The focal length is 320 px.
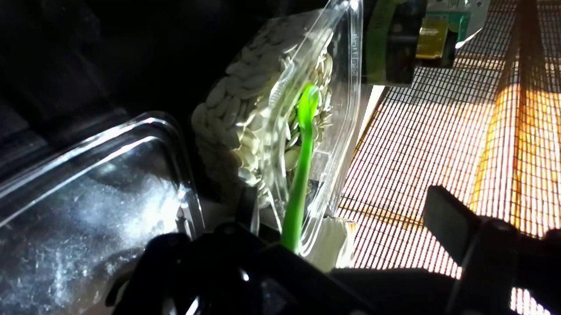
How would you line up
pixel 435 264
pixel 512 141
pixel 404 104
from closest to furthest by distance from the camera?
1. pixel 435 264
2. pixel 512 141
3. pixel 404 104

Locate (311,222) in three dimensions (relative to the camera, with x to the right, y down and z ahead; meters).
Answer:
(0.023, 0.052, 0.263)

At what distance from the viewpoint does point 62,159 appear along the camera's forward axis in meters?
0.119

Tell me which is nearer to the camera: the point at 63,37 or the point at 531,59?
the point at 63,37

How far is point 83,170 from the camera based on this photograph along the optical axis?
0.129 m

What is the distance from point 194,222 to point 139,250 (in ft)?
0.147

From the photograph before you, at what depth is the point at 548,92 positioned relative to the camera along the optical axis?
147.6cm

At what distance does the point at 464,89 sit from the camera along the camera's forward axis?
1.655m

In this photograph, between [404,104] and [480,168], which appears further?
[404,104]

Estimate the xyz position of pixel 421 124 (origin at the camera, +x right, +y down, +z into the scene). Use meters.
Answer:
(0.664, -0.167, 1.539)

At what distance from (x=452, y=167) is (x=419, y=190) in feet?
0.665

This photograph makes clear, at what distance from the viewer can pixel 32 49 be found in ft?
0.353

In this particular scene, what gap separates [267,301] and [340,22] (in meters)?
0.218

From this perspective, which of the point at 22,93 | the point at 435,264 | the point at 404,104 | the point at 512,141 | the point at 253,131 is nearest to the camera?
the point at 22,93

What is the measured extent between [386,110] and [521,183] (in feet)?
2.103

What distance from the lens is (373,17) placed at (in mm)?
481

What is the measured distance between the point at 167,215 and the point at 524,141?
1.549 m

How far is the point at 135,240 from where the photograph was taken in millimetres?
166

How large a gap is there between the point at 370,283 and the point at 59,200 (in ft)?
0.383

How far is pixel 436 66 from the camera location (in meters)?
0.483

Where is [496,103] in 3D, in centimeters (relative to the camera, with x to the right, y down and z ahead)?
(103.4, -27.5, 155.7)

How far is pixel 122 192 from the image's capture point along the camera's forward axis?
0.498ft

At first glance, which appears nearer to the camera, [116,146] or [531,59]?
[116,146]
